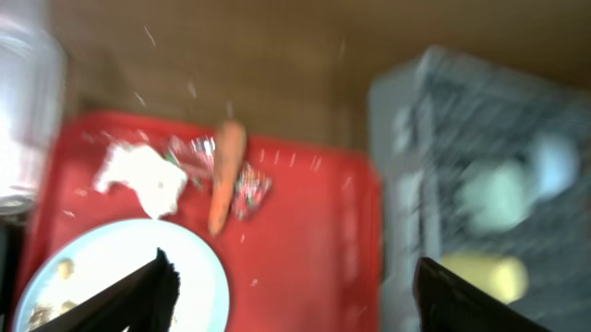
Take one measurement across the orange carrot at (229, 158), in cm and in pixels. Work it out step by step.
Physical size ~ 12.3 cm
Edge pixels: (224, 225), (232, 121)
Size in the image = sqrt((232 - 224)**2 + (225 - 121)**2) = 104 px
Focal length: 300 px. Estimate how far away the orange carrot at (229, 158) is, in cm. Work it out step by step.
Depth = focal length * physical size / size in the image = 300 * 12.3 / 104 = 35.5 cm
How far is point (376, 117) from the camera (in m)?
0.475
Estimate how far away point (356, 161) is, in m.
0.453
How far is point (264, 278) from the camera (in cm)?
37.6
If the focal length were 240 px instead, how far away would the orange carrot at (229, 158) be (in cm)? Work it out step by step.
Depth = focal length * physical size / size in the image = 240 * 12.3 / 104 = 28.4 cm
